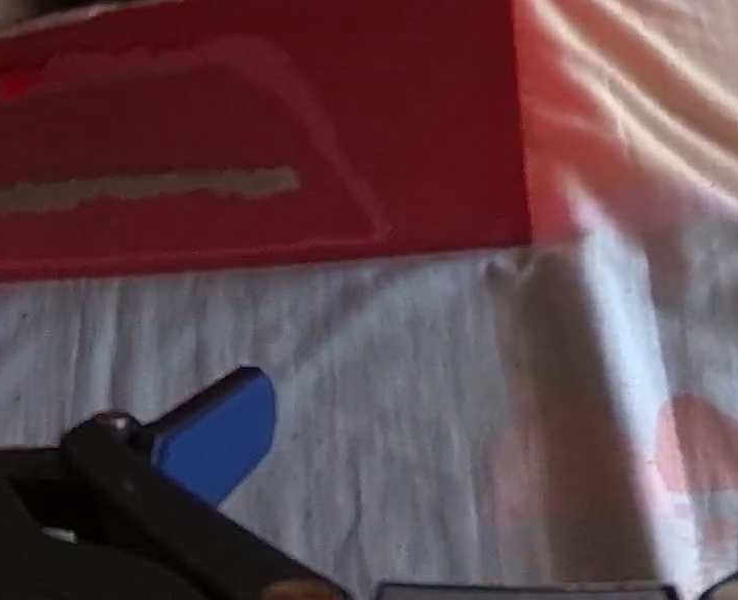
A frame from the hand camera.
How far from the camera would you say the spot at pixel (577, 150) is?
0.261m
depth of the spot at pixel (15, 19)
0.205m
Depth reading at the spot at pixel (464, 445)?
0.232m
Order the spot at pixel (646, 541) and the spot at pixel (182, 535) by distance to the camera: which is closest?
The spot at pixel (182, 535)
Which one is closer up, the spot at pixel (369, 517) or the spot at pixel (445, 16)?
The spot at pixel (445, 16)
